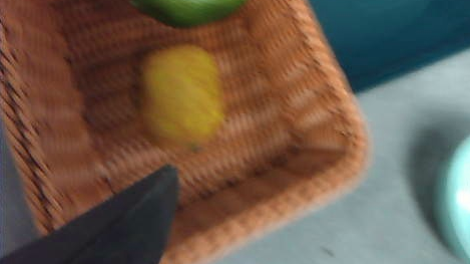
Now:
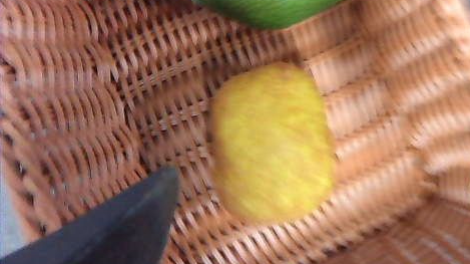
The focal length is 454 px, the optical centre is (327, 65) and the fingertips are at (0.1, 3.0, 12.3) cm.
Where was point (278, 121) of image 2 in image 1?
[188, 74]
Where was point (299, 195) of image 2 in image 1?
[199, 121]
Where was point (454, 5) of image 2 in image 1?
[304, 14]
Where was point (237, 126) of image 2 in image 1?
[159, 77]
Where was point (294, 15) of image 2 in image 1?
[202, 16]
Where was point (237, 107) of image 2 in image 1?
[158, 66]
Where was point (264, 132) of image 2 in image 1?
[177, 80]
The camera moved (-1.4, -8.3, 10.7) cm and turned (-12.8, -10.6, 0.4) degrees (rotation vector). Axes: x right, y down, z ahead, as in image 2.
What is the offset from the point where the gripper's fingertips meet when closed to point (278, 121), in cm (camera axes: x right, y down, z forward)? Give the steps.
Match in image 1: (188, 74)
Lens distortion: small
Corrected for the turn = (188, 74) rotated by (12.8, 10.6, -0.4) degrees = (274, -27)
Parallax in y = -27 - 121 = -148 px
Pixels from centre = -27 - 65 = -92 px
Depth = (focal length · move down - pixels from centre · move ahead) / parallax = (454 · (-8.3) - (-92) · 10.7) / (-148) = (-3768.2 - (-984.4)) / (-148) = -2783.8 / (-148) = 18.8 cm
Right of the camera = (x - centre x) · depth / focal length = (278 - 327) · 18.8 / 454 = -2.0 cm
Down from the camera = (y - centre y) · depth / focal length = (121 - 65) · 18.8 / 454 = 2.3 cm
Offset = (right, down, depth) - fingertips = (-2.0, 2.3, 18.8) - (0.1, 3.0, 12.3) = (-2.1, -0.7, 6.5) cm
Would closing now pinch that exact spot? no
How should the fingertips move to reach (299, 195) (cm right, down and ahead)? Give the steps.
Match in image 1: (199, 121)
Lens distortion: small
Corrected for the turn = (199, 121) rotated by (12.8, 10.6, -0.4) degrees = (287, 19)
Parallax in y = 19 - 195 = -176 px
Pixels from centre = 19 - 65 = -46 px
Depth = (focal length · move down - pixels from centre · move ahead) / parallax = (454 · (-8.3) - (-46) · 10.7) / (-176) = (-3768.2 - (-492.2)) / (-176) = -3276 / (-176) = 18.6 cm
Right of the camera = (x - centre x) · depth / focal length = (299 - 327) · 18.6 / 454 = -1.1 cm
Down from the camera = (y - centre y) · depth / focal length = (195 - 65) · 18.6 / 454 = 5.3 cm
Offset = (right, down, depth) - fingertips = (-1.1, 5.3, 18.6) - (0.1, 3.0, 12.3) = (-1.2, 2.3, 6.3) cm
Would closing now pinch that exact spot? no
